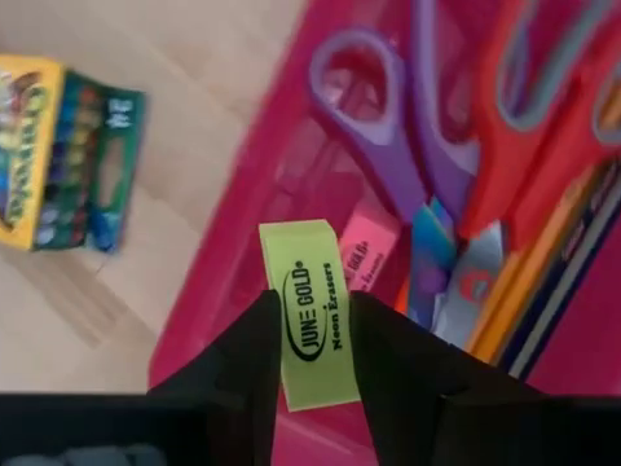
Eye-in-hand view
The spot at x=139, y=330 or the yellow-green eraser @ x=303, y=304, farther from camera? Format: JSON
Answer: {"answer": "spot at x=139, y=330"}
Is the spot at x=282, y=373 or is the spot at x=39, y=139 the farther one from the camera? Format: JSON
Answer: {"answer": "spot at x=39, y=139"}
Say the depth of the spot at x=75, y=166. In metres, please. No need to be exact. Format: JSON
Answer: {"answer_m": 0.16}
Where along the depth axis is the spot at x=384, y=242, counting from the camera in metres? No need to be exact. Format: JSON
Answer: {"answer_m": 0.16}
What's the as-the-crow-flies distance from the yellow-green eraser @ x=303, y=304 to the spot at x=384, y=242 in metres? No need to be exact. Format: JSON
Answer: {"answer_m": 0.07}
